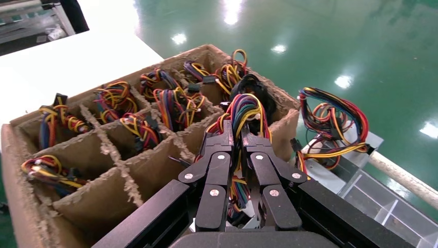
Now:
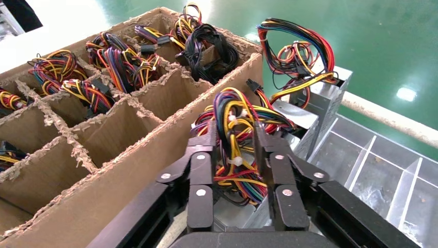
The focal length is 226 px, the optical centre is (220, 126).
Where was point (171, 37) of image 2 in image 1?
[216, 78]
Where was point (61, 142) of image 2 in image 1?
[115, 174]
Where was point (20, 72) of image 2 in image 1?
[84, 97]
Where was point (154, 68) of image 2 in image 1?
[198, 110]
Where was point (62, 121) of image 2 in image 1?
[117, 152]
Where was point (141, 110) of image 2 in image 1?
[185, 152]
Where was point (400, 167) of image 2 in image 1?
[418, 234]
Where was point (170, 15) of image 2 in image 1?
[217, 54]
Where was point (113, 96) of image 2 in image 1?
[160, 131]
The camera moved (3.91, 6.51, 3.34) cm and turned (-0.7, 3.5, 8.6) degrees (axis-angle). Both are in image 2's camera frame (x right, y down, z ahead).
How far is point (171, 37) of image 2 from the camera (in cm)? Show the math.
In image 1: (216, 78)
Lens distortion: small
With the camera's turn undone = (216, 78) rotated by (0.7, -3.5, -8.6) degrees = (195, 77)
Shift in y = 77 - 37 = 40 px
Pixels from centre = 77 - 126 = -49 px
Depth = (focal length * move down - pixels from centre * move ahead) / shift = (226 * 6.51 - (-49) * 3.34) / 40 = (1471.26 - (-163.66)) / 40 = 1634.92 / 40 = 40.9 cm
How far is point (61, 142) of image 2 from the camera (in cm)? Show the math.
In image 1: (115, 174)
Lens distortion: small
With the camera's turn undone = (115, 174) rotated by (0.7, -3.5, -8.6) degrees = (107, 189)
Shift in y = 189 - 142 = 47 px
Pixels from centre = 189 - 126 = 63 px
Depth = (focal length * move down - pixels from centre * move ahead) / shift = (226 * 6.51 - 63 * 3.34) / 47 = (1471.26 - 210.42) / 47 = 1260.84 / 47 = 26.8 cm
